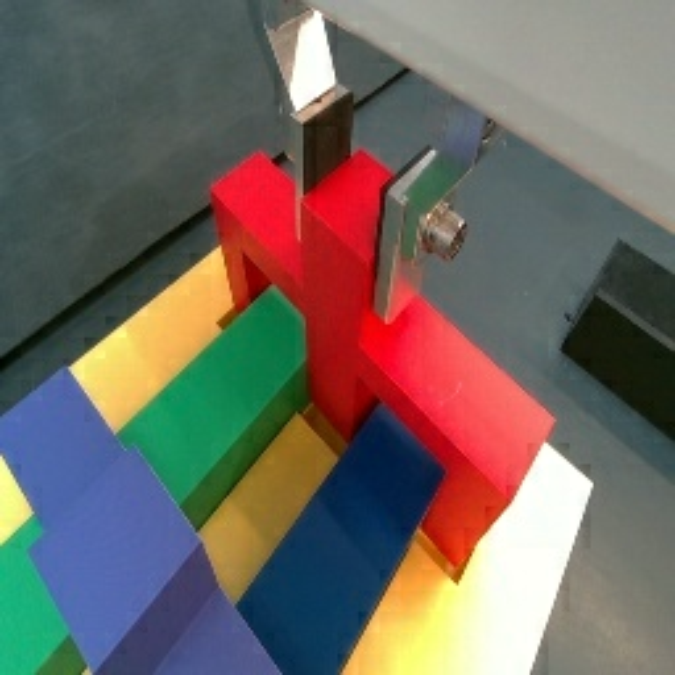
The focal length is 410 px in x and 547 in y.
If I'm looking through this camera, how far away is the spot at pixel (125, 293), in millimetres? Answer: It's about 306 mm away.
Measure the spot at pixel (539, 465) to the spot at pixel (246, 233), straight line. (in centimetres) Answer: The distance is about 16.7 cm.
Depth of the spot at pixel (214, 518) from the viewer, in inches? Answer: The depth is 7.1 in.
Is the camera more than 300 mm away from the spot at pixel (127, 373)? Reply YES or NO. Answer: NO
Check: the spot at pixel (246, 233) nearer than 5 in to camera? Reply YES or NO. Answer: NO
